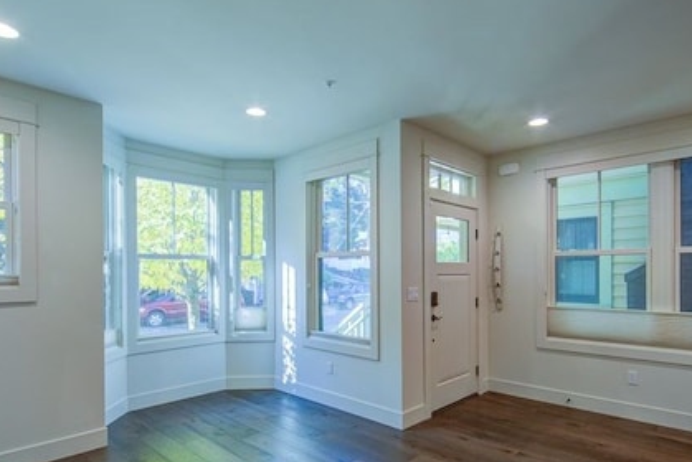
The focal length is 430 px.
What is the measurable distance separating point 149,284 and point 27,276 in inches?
53.4

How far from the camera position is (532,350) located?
442 cm

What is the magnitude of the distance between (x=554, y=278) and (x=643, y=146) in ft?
4.75

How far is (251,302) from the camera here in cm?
502

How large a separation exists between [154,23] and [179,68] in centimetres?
50

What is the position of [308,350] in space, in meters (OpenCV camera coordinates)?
(-0.40, 1.29, 4.52)

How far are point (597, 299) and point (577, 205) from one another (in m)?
0.97

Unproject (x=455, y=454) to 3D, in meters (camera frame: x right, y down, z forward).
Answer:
(0.82, 1.69, 3.05)

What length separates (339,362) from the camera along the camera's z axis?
13.7 feet

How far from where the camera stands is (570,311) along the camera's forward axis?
4283 millimetres

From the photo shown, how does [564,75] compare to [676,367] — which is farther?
[676,367]

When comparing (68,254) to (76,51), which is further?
(68,254)

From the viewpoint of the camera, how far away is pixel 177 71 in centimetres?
302

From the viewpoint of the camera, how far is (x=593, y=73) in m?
2.94

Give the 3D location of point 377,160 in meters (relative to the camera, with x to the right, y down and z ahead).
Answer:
(0.29, -0.61, 3.98)

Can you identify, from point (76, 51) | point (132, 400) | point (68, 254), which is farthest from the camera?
point (132, 400)

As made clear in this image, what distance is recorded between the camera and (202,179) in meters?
4.91

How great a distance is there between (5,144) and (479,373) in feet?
15.3

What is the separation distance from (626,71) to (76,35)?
3361 millimetres

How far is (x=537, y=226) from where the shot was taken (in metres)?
4.51

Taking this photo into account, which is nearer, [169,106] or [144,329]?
[169,106]

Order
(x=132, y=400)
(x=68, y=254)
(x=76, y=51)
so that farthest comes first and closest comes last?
(x=132, y=400), (x=68, y=254), (x=76, y=51)

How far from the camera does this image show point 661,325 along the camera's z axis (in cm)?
372
